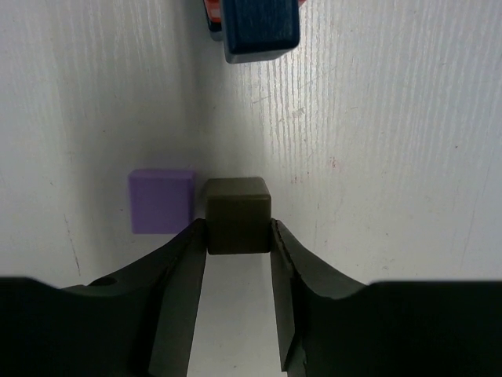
After the wrist spins the camera half a turn around its viewing axis, where would the long dark blue block located at (x=260, y=27) be relative to the purple cube located at (x=161, y=194): right or left?
A. left
B. right
Answer: A
If the purple cube located at (x=161, y=194) were knocked directly away from the long dark blue block located at (x=260, y=27), would it slide toward the left or right edge of the picture?
A. right
B. left
Answer: B
Would the long dark blue block located at (x=260, y=27) need a longer hook than the green block located at (x=238, y=202) to pull it in to the camera?
A. yes
B. no
Answer: B
Reading the picture downward from its upper edge, which comes last, the long dark blue block located at (x=260, y=27) or the purple cube located at (x=161, y=194)?
A. the purple cube
B. the long dark blue block
Answer: A
